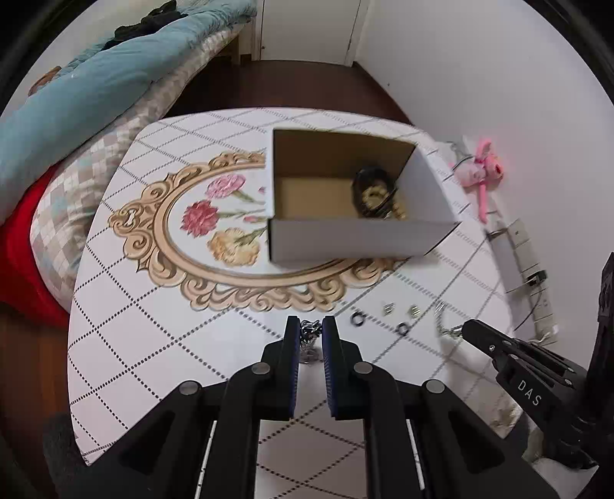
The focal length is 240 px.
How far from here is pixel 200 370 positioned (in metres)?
0.17

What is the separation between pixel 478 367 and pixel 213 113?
0.54 meters

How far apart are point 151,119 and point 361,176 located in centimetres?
46.3

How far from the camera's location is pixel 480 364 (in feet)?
0.66

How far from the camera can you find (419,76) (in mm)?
898

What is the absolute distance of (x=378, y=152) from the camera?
249 millimetres

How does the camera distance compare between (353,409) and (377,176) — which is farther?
(377,176)

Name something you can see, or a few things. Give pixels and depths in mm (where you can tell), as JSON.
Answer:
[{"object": "thick silver chain", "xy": [309, 338]}, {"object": "beaded bracelet", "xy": [378, 196]}, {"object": "open cardboard box", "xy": [357, 240], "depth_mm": 202}, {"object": "blue quilt", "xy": [77, 85]}]

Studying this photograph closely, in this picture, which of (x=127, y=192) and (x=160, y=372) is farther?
(x=127, y=192)

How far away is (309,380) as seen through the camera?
18.1cm

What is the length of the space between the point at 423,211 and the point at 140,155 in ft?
1.33

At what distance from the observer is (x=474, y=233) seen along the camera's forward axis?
11.15 inches

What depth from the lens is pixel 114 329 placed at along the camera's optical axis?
16.7cm

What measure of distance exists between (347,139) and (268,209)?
136 mm

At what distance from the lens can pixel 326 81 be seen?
1374 millimetres

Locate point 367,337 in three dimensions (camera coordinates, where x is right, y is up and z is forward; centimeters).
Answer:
(5.3, -7.0, 20.4)

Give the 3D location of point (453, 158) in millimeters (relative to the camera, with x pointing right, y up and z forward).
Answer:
(582, 413, 756)

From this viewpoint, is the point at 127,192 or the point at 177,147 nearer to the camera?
the point at 127,192
